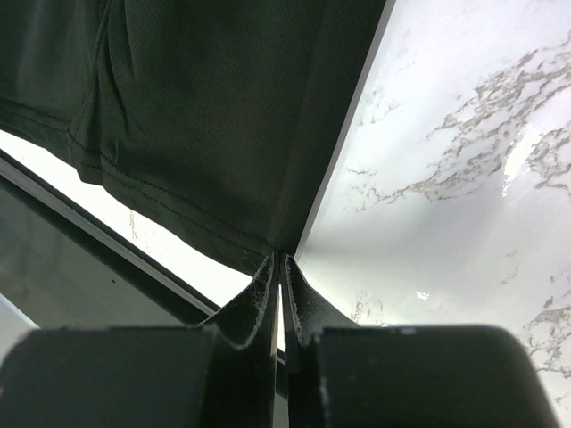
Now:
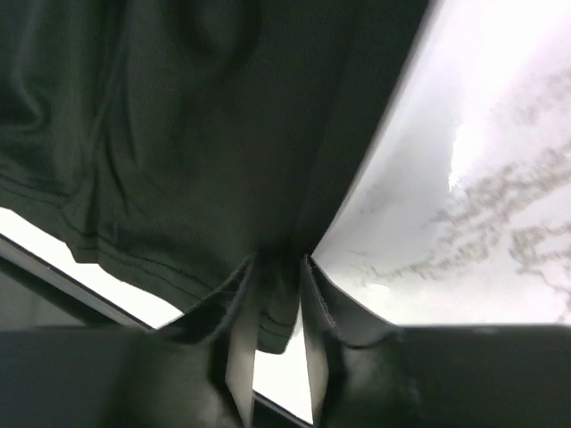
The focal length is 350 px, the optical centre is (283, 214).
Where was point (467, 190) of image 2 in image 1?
[476, 89]
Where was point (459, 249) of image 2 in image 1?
[468, 161]
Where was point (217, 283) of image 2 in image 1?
[216, 208]
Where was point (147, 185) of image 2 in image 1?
[150, 101]
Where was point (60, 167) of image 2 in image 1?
[77, 95]
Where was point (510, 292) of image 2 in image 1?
[528, 212]
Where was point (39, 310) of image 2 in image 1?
[63, 249]
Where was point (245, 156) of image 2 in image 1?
[243, 65]
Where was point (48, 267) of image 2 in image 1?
[71, 205]
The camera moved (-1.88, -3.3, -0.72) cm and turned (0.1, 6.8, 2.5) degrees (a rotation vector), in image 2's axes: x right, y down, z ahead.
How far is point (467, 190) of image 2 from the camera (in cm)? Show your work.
Same point in image 1: (476, 89)
Lens distortion: small
With the camera's turn undone = (476, 89) rotated by (-0.1, -6.8, -2.5) degrees = (420, 89)
Disparity in y = 89 - 190 = -101 px
Pixels from centre = 89 - 214 = -125 px
Depth = (focal length * move down - pixels from centre * move ahead) / disparity = (350 * (-3.3) - (-125) * (-0.72)) / (-101) = (-1155 - 90) / (-101) = -1245 / (-101) = 12.3 cm
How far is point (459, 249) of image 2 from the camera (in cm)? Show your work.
Same point in image 1: (468, 161)
Lens distortion: small
With the camera's turn undone = (468, 161) rotated by (-0.1, -6.8, -2.5) degrees = (415, 158)
Disparity in y = 158 - 249 = -91 px
Pixels from centre = 158 - 214 = -56 px
Depth = (focal length * move down - pixels from centre * move ahead) / disparity = (350 * (-3.3) - (-56) * (-0.72)) / (-91) = (-1155 - 40.32) / (-91) = -1195.32 / (-91) = 13.1 cm
